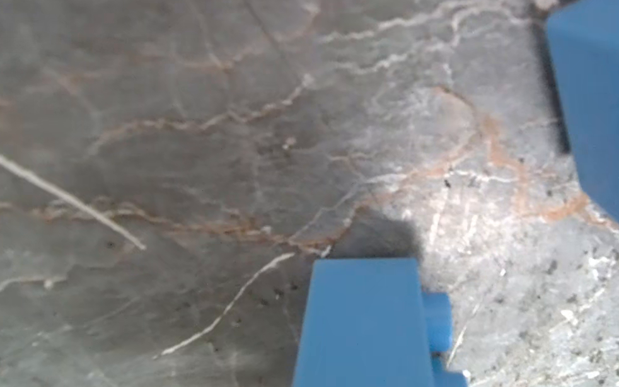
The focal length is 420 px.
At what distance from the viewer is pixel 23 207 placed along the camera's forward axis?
0.074 m

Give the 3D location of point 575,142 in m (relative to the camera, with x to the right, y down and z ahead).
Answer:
(0.045, -0.008, 0.064)

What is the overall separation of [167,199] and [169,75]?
0.019 m

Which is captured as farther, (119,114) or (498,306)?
(498,306)

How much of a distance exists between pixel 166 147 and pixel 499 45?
54mm

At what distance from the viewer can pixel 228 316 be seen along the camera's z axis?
0.086 meters

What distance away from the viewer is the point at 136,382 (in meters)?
0.093

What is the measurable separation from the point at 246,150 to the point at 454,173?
3.6 cm

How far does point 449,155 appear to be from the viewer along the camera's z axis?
71 mm

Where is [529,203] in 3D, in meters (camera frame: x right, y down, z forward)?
(0.043, 0.002, 0.076)

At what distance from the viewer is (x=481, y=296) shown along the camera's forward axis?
0.283ft

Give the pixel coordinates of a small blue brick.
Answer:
[362, 375]

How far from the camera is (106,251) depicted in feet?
0.257

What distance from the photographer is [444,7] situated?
0.196 ft

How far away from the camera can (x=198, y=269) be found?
8.1 centimetres

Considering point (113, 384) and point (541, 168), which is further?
point (113, 384)

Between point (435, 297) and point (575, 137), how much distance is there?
37 mm
